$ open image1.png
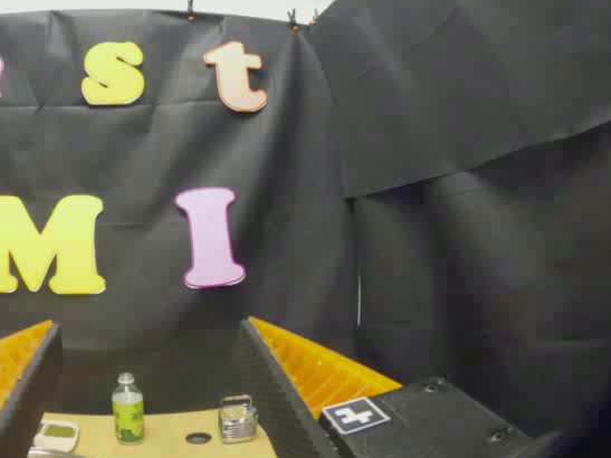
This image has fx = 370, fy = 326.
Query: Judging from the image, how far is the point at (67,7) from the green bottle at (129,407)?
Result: 60.5 in
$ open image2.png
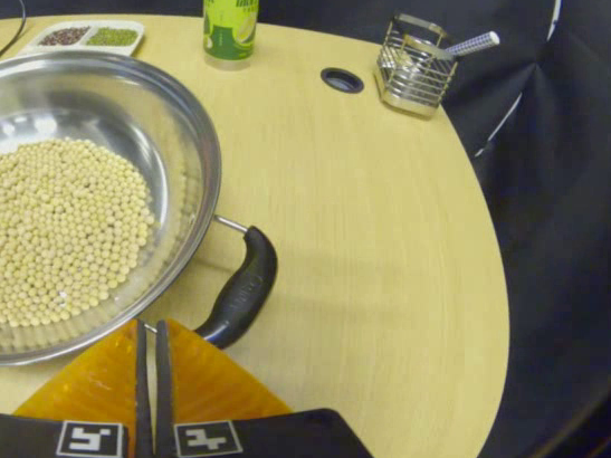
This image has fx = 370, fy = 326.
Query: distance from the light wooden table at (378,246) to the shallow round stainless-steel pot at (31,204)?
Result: 10.6 in
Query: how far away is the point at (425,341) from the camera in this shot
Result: 10.0 in
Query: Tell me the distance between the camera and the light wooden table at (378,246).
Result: 11.4 in
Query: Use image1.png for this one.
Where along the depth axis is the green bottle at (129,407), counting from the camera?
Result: 21.6 in
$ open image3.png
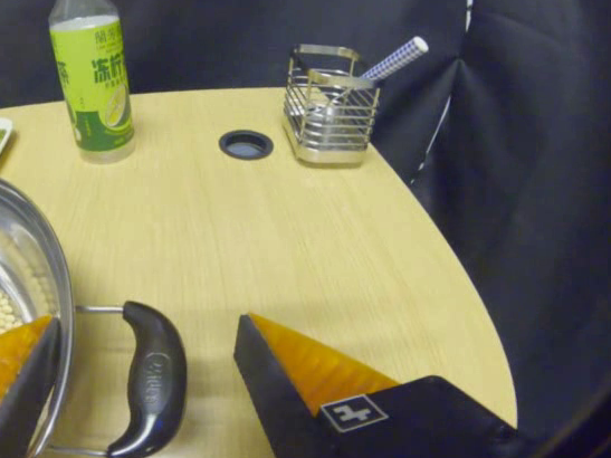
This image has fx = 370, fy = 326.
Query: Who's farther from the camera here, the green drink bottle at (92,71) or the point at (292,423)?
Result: the green drink bottle at (92,71)
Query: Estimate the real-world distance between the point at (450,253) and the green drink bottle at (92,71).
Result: 13.7 in
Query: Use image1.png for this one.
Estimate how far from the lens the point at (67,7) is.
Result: 35.9 in
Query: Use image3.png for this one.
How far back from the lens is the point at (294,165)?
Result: 13.6 in
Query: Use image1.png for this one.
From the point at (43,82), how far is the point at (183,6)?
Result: 29.3 in
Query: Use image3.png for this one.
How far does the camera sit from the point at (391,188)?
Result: 13.5 in
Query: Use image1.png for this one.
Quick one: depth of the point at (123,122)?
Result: 35.8 in
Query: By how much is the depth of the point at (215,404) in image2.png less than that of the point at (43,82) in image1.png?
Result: 27.3 in
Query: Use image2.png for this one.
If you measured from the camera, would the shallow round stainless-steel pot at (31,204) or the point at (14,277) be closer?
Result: the point at (14,277)
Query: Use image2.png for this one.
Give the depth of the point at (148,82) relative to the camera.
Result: 8.8 in
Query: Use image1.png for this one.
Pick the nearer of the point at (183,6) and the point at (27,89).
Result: the point at (27,89)
